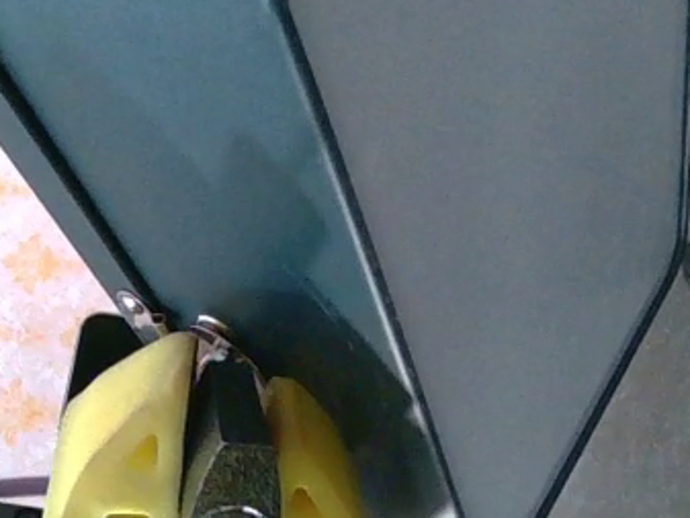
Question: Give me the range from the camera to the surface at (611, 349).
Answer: Its depth is about 20 cm.

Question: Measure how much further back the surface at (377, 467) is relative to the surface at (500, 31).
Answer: 3 cm behind.

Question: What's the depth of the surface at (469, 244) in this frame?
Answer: It's 12 cm away.

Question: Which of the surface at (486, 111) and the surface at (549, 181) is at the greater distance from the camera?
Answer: The surface at (549, 181) is the farther one.

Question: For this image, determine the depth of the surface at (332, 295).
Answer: It's 12 cm away.

